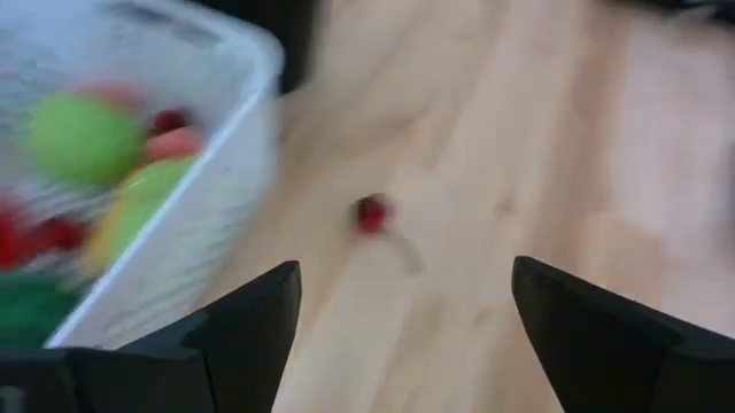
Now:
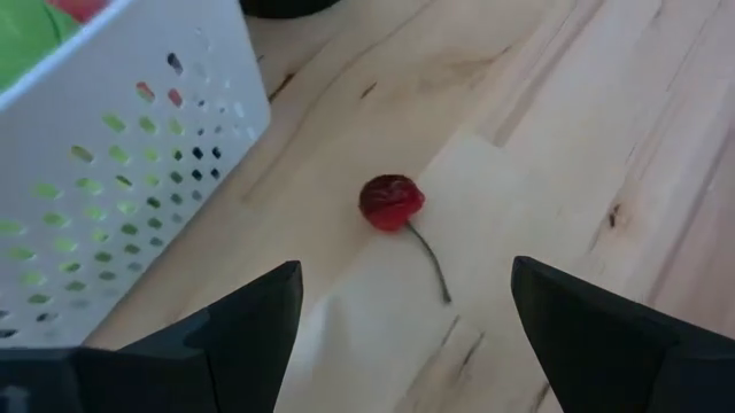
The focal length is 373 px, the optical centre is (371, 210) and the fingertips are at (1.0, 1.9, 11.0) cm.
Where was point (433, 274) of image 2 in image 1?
[403, 258]
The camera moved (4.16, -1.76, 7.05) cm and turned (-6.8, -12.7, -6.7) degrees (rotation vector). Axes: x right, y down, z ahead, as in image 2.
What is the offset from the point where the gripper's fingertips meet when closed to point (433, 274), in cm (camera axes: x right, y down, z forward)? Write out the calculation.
Match in image 1: (403, 258)
Lens distortion: small
Corrected for the turn = (403, 258) rotated by (6.8, 12.7, 6.7) degrees = (485, 223)
Shift in x = 485 − 433 = 52 px
Pixels from centre = 485 − 371 = 114 px
Depth = (focal length × move right − pixels from centre × move ahead) / shift = (373 × 4.16 − 114 × 7.05) / 52 = (1551.68 − 803.7) / 52 = 747.98 / 52 = 14.4 cm
Right of the camera = (x − centre x) × depth / focal length = (433 − 371) × 14.4 / 373 = 2.4 cm
Down from the camera = (y − centre y) × depth / focal length = (274 − 210) × 14.4 / 373 = 2.5 cm
From the fingertips = (right, down, depth) − fingertips = (2.4, 2.5, 14.4) − (1.0, 1.9, 11.0) = (1.4, 0.6, 3.4) cm
Would the fingertips close on that exact spot? no
